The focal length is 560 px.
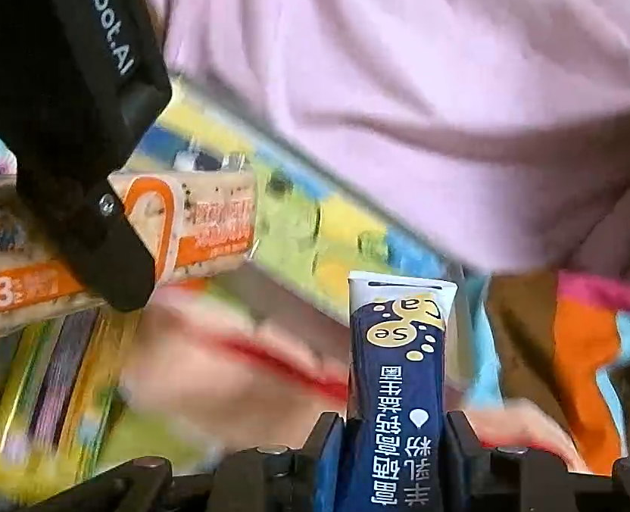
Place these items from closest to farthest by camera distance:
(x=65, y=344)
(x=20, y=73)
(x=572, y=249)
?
(x=20, y=73), (x=65, y=344), (x=572, y=249)

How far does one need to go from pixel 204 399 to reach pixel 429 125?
39.8 cm

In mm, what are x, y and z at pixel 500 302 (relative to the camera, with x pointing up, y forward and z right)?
(-38, 455, 154)

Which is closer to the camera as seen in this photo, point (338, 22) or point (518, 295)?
point (518, 295)

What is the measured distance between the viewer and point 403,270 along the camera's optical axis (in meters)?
0.526

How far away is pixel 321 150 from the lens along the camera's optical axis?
0.564 meters

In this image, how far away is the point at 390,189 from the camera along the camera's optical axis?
57.1cm

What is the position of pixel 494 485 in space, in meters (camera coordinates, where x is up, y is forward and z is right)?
(-0.043, 0.095, 0.033)

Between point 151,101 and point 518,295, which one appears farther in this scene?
point 518,295

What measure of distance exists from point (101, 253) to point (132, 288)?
0.67 inches

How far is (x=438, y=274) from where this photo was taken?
21.39 inches

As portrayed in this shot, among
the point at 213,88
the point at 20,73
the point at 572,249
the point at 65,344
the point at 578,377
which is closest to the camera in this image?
the point at 20,73

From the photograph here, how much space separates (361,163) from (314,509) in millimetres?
493

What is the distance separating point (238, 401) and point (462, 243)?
36.8 cm

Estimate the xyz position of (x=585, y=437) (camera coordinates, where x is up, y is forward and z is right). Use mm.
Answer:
(-135, 374, 200)

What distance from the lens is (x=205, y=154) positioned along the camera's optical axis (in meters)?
0.490

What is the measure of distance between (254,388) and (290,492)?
7.04 inches

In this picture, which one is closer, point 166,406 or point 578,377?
point 166,406

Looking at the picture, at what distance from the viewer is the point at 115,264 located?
0.121 m

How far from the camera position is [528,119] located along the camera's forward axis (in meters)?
0.572

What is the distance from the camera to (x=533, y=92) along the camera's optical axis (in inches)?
22.78

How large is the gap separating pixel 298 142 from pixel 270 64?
8.4 centimetres

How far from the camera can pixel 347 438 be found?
0.130m
